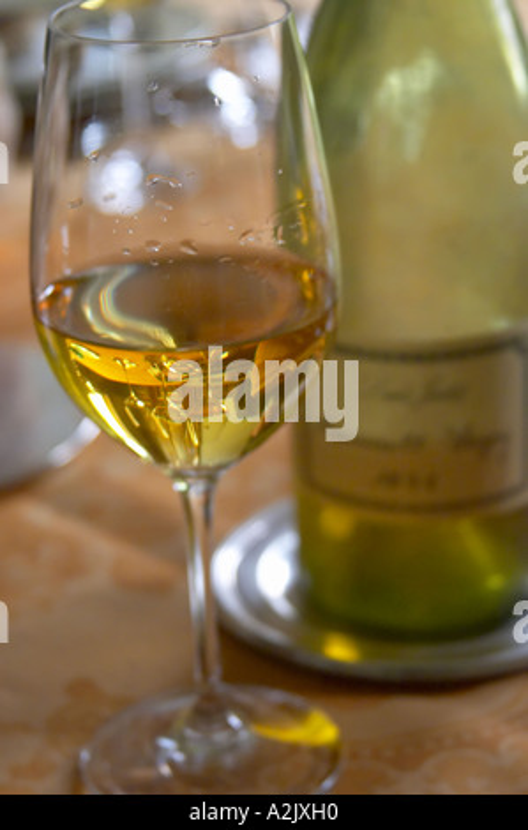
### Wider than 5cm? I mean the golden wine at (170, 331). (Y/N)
Y

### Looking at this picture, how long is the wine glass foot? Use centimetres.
7.1

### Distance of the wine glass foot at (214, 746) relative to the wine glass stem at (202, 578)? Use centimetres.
4.7

